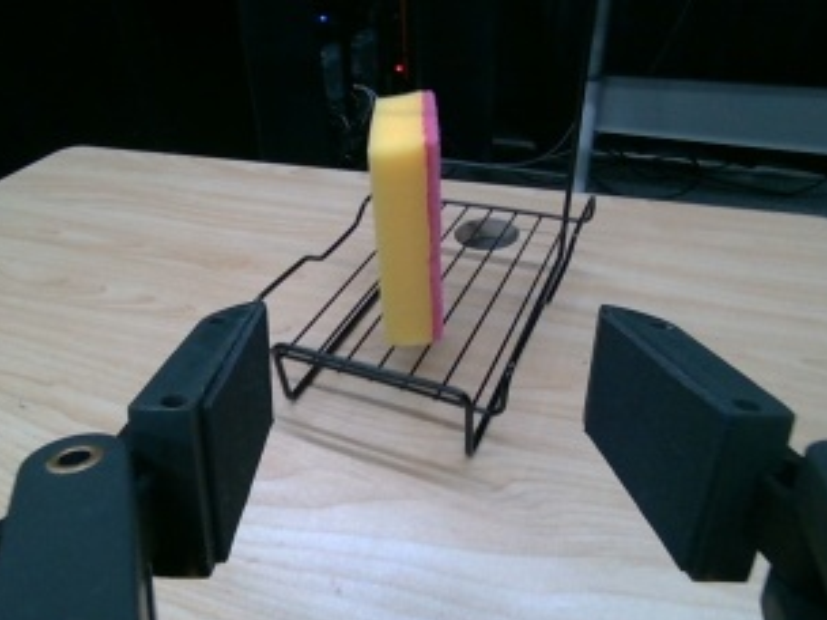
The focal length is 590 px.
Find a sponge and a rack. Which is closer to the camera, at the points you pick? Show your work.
Sponge: at (406, 129), depth ≈ 25.7 cm
Rack: at (504, 246), depth ≈ 44.1 cm
Depths: 25.7 < 44.1
Answer: sponge
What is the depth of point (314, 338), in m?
0.38
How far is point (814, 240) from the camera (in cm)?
41.2
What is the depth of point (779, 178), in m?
1.79
